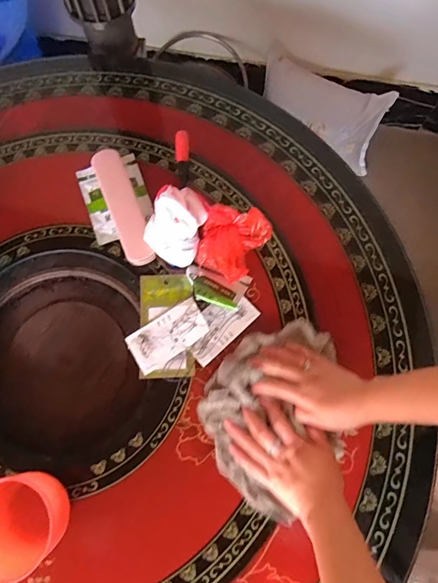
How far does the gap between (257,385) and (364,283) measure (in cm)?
25.1

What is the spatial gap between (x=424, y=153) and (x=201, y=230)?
125.7 cm

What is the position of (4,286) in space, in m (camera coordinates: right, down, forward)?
(-0.342, -0.008, 0.616)

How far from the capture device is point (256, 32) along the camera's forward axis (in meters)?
1.208

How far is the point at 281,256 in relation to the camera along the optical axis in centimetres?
60.8

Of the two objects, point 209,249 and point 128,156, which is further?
point 128,156

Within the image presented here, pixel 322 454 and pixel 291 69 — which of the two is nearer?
pixel 322 454

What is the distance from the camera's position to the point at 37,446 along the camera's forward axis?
573 mm

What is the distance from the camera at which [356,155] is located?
4.223 feet

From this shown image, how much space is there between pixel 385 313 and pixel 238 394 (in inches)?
10.90

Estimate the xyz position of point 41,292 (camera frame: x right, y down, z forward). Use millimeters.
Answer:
(-298, 2, 650)

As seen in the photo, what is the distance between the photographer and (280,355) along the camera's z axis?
547 mm

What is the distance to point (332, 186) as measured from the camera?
0.673 meters

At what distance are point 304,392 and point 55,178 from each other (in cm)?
51.7

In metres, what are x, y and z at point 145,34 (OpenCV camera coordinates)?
(-0.232, -0.818, 1.228)

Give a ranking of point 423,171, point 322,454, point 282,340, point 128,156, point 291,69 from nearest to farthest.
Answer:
point 322,454 → point 282,340 → point 128,156 → point 291,69 → point 423,171

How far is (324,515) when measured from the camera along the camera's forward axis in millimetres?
444

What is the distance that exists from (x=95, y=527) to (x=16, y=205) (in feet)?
1.637

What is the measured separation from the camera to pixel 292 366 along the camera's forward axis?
0.539m

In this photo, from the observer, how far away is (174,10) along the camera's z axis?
3.833 ft

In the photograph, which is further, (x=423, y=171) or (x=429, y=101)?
(x=423, y=171)

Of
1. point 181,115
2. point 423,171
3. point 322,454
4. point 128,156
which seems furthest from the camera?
point 423,171

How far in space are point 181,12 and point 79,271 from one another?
3.218 feet
